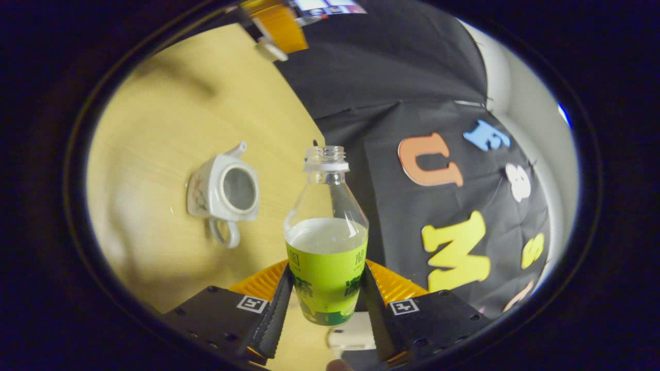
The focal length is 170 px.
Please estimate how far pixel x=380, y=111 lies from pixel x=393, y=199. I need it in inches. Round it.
Close to 24 inches.

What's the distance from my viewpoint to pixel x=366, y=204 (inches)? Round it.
25 inches.

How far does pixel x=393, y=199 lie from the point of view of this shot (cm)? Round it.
It's about 63 centimetres away.

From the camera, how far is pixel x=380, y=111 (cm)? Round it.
It's about 86 centimetres away.

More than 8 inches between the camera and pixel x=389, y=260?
Yes.

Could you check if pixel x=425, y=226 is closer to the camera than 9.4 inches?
No.

